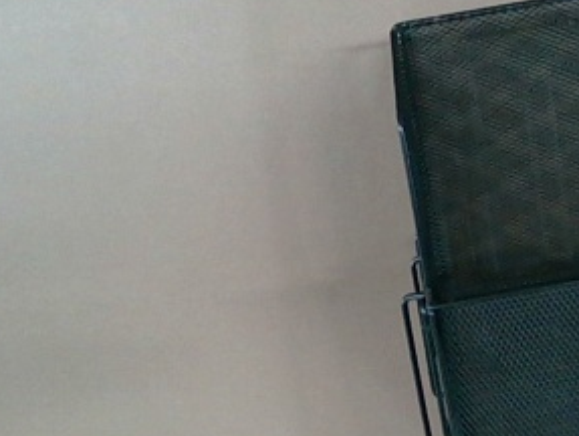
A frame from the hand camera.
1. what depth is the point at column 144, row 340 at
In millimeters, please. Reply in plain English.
From where the picture was taken, the point at column 144, row 340 is about 570 millimetres away.
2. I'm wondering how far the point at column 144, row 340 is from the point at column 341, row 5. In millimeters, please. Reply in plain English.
The 3D distance between the point at column 341, row 5 and the point at column 144, row 340 comes to 270 millimetres.
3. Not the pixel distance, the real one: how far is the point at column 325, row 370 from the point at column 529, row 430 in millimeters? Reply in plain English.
The direct distance between the point at column 325, row 370 and the point at column 529, row 430 works out to 152 millimetres.
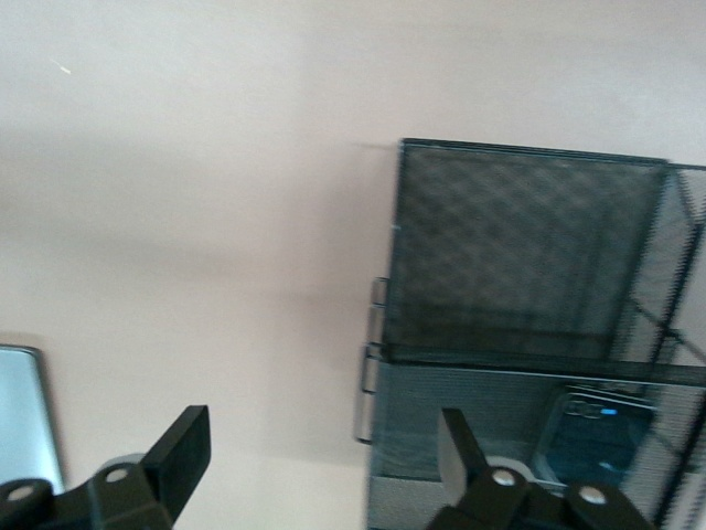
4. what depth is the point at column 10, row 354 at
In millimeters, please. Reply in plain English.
From where the picture was taken, the point at column 10, row 354 is about 470 millimetres away.
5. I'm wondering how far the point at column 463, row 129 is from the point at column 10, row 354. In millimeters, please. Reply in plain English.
The 3D distance between the point at column 10, row 354 and the point at column 463, row 129 comes to 536 millimetres.
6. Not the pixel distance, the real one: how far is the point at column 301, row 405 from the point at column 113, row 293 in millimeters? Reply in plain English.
The direct distance between the point at column 301, row 405 and the point at column 113, row 293 works out to 238 millimetres.
